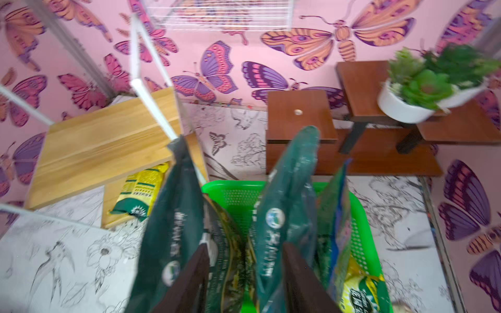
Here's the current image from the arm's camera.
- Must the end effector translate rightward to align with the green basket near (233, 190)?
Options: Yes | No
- No
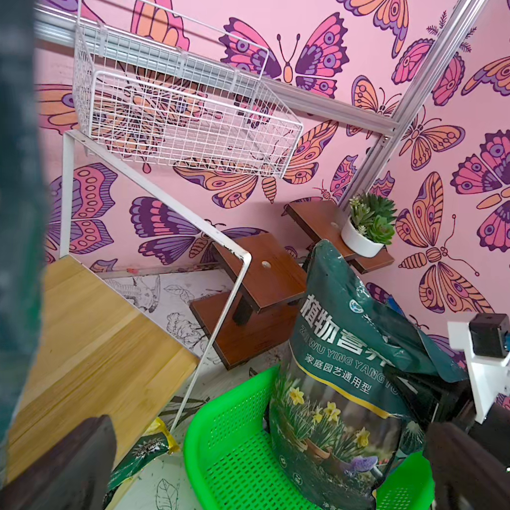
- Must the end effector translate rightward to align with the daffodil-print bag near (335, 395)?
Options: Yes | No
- Yes
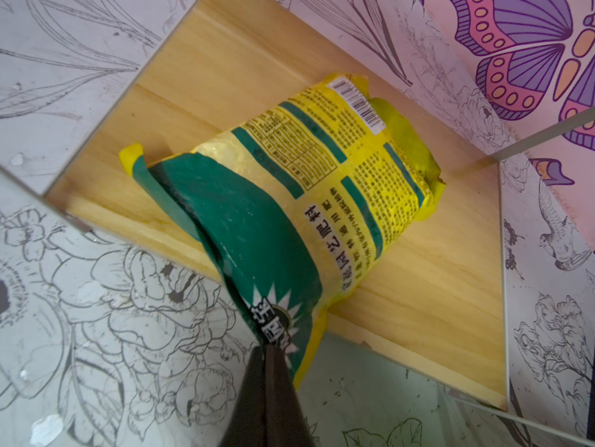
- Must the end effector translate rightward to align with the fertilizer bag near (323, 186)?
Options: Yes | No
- Yes
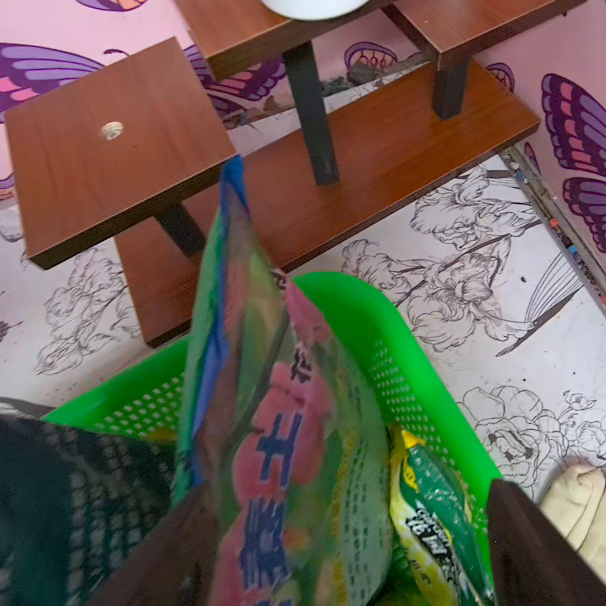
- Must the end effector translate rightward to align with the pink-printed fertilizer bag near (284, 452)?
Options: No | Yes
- No
